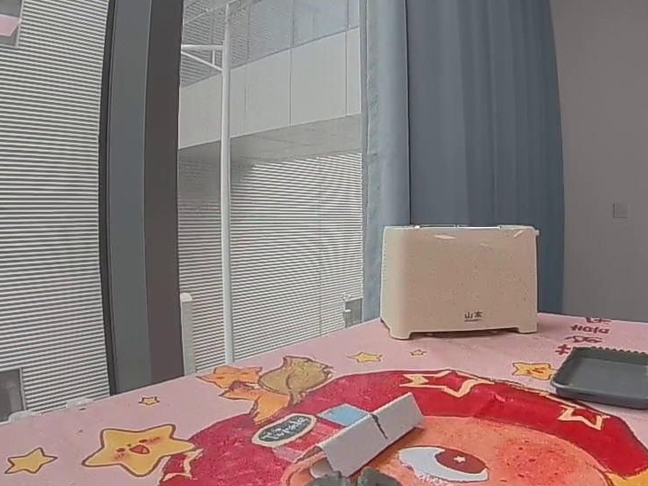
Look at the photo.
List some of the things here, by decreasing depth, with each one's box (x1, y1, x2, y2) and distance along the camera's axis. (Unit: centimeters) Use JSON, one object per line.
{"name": "white toaster", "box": [380, 225, 538, 339], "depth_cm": 65.3}
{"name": "small white box", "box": [373, 394, 423, 448], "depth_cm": 34.5}
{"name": "small white box", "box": [319, 416, 390, 476], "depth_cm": 29.6}

